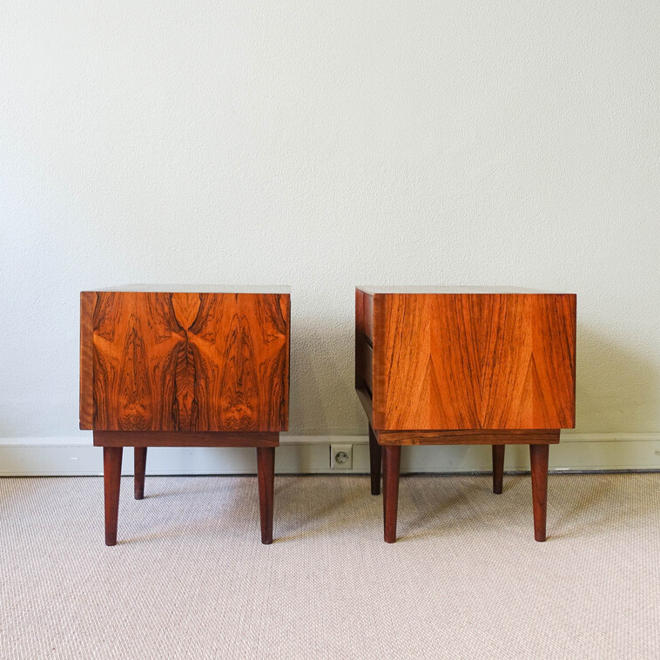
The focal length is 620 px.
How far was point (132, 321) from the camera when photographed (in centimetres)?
126

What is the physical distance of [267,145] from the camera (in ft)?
5.64

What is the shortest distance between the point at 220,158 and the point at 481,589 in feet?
4.10

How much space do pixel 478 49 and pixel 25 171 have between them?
1.29 m

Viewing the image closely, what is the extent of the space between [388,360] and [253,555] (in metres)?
0.50

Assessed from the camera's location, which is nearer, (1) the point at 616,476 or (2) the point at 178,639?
(2) the point at 178,639

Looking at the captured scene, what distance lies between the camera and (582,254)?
5.84ft

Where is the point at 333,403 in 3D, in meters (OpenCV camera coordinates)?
(0.01, 0.21, 1.80)

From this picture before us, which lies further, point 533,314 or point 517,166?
point 517,166

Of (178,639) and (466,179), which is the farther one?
(466,179)

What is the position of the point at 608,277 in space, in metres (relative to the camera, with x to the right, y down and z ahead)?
(0.80, -0.15, 1.79)

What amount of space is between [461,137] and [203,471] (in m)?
1.19

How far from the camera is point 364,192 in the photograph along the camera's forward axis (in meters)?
1.74

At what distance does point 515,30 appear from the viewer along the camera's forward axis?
1710mm

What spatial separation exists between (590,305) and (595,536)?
0.68 meters

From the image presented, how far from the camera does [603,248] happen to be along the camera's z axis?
1781 mm

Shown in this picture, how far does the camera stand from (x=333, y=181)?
1.73 m

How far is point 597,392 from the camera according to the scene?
71.8 inches

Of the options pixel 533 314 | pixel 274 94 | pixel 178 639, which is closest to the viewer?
pixel 178 639

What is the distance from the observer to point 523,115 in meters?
1.73

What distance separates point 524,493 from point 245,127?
1246 mm

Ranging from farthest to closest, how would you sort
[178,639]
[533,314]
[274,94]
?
[274,94] > [533,314] > [178,639]

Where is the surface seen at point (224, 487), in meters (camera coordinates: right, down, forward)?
(-0.29, 0.43, 1.71)
